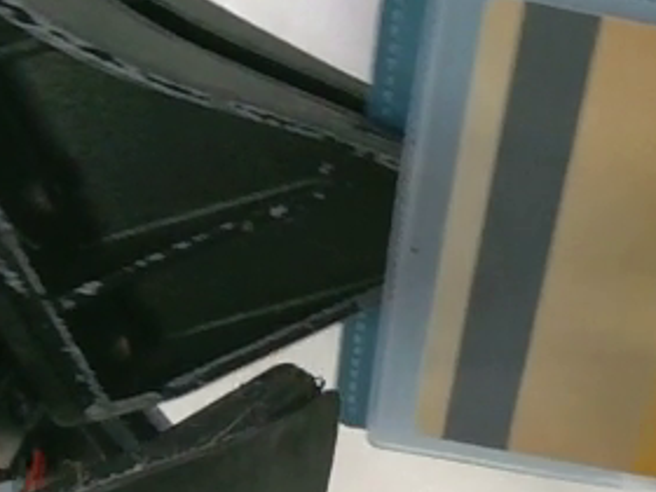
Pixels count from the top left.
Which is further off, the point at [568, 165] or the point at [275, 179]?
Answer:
The point at [275, 179]
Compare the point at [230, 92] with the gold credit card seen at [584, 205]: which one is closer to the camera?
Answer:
The gold credit card seen at [584, 205]
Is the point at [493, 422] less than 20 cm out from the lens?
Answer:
Yes
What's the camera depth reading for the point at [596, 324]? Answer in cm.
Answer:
Roughly 15.0 cm
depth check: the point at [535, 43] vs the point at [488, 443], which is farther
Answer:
The point at [488, 443]
